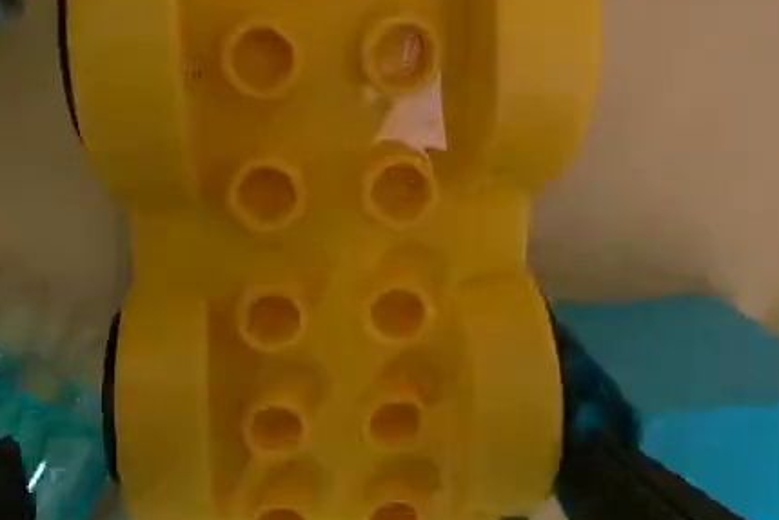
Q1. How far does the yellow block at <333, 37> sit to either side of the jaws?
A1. 3 millimetres to the right

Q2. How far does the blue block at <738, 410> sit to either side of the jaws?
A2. 55 millimetres to the right

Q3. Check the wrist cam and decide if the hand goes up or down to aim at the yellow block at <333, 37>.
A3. Up

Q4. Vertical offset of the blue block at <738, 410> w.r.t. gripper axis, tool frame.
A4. 12 millimetres up

